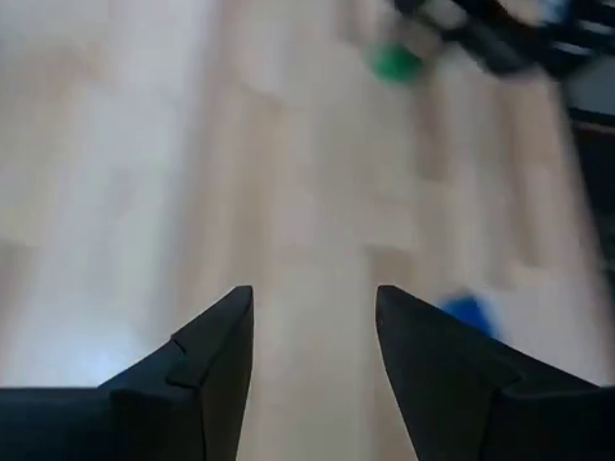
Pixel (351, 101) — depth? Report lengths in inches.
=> 16.8 in.
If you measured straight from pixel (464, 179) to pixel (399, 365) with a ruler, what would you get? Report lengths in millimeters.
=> 360 mm.
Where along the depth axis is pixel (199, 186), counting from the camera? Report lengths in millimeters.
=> 353 mm.
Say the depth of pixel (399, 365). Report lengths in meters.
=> 0.092 m.
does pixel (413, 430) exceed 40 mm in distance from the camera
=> Yes.
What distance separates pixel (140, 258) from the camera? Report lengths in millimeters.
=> 318 mm.
